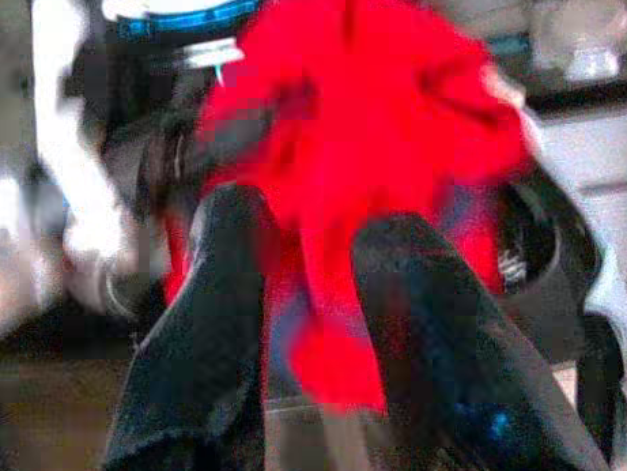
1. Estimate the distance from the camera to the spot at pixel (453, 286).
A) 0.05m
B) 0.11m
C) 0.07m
C
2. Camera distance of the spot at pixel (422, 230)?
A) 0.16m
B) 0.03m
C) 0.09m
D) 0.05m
C
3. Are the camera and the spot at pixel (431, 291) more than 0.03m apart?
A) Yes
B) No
A
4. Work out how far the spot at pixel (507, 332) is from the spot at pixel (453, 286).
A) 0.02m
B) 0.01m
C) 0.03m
B
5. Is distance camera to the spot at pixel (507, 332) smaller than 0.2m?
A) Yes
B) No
A
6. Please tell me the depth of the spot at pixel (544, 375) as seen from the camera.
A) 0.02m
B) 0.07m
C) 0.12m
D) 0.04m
B
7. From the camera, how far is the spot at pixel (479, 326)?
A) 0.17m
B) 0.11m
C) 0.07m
C
